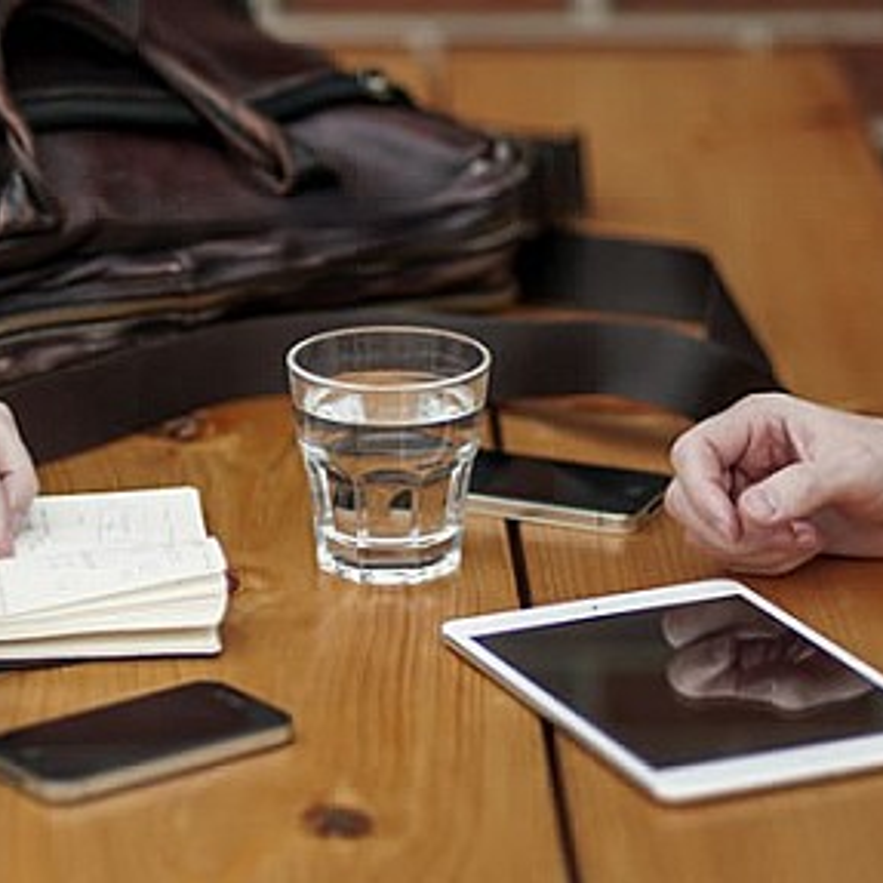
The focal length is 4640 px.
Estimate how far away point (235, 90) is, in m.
2.169
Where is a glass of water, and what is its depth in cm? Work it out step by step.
Location: (389, 447)
Edge pixels: (389, 327), (389, 583)
Apparent size = 583 − 327 = 256 px
True size ≈ 10.2 cm
Depth = focal length × true size ÷ apparent size = 4640 × 10.2 ÷ 256 = 184.9 cm
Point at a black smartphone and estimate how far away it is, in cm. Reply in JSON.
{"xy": [133, 743], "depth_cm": 165.9}
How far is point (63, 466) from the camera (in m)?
2.004
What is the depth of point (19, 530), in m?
1.844
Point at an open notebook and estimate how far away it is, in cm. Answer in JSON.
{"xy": [87, 583], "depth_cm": 176.9}
